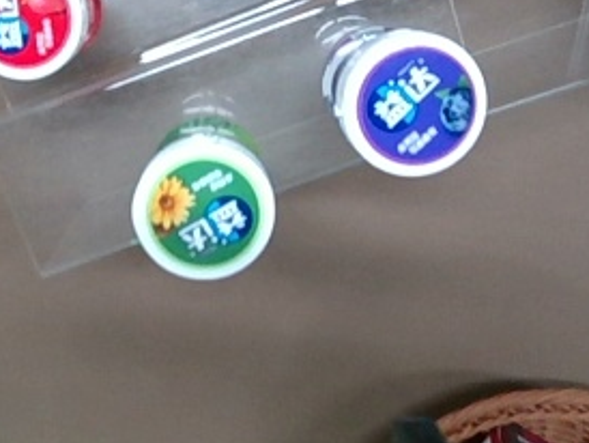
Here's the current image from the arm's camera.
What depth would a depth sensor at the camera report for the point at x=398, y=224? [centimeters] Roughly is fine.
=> ~57 centimetres.
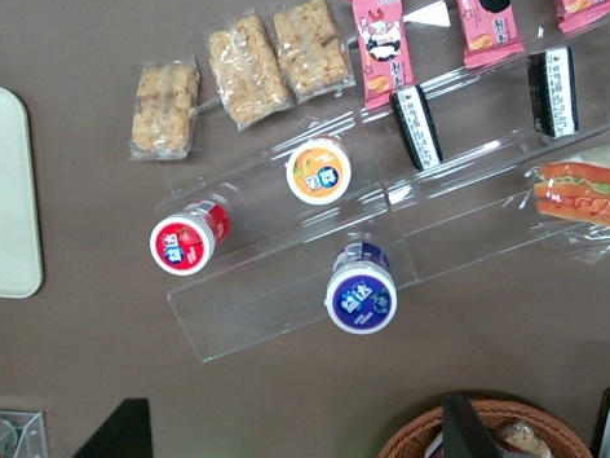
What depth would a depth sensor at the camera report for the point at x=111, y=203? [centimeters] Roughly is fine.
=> ~64 centimetres.
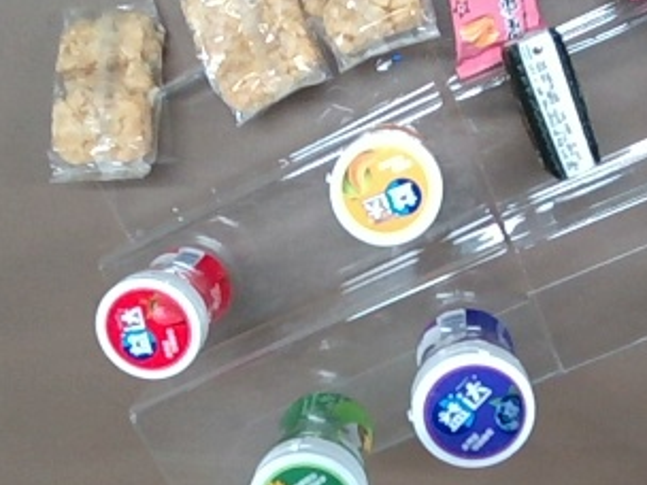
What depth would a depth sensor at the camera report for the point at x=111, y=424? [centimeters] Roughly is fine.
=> ~63 centimetres.
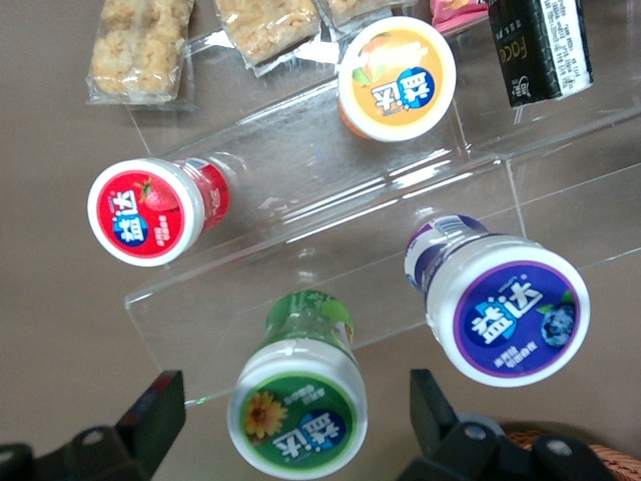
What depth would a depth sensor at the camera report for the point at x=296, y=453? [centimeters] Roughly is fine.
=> ~15 centimetres.
